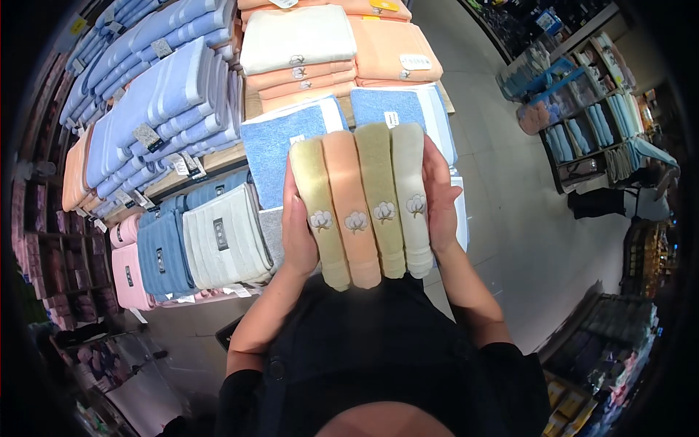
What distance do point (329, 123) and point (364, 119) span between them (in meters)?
0.061

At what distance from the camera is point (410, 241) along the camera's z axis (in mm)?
251

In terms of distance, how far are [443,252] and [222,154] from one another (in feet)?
1.396

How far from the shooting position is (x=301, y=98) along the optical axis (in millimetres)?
367

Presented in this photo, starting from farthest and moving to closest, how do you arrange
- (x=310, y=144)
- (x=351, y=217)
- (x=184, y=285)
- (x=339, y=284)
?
1. (x=184, y=285)
2. (x=339, y=284)
3. (x=351, y=217)
4. (x=310, y=144)

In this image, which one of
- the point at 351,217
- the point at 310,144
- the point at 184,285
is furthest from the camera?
the point at 184,285

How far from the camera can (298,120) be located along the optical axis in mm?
356

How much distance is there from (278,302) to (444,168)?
269 mm

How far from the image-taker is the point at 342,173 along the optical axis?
228 mm

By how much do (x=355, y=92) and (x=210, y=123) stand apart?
0.256 m

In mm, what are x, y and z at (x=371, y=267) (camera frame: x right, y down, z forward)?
(20, 62, 259)

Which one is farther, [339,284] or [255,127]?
[255,127]

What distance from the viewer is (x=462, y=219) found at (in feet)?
1.349

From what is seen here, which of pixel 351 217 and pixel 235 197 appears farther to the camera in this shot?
pixel 235 197

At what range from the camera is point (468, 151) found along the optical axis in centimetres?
158.1

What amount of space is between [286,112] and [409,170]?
0.265 m

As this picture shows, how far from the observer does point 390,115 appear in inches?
14.56

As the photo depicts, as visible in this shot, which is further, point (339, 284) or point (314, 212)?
point (339, 284)

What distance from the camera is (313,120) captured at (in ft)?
1.181

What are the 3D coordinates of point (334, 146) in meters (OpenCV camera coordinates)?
(-0.021, -0.071, 0.223)

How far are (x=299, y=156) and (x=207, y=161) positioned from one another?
0.290 meters

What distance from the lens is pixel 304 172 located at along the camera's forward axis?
0.717ft

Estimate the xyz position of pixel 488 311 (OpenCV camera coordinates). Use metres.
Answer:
(0.206, 0.147, 0.276)
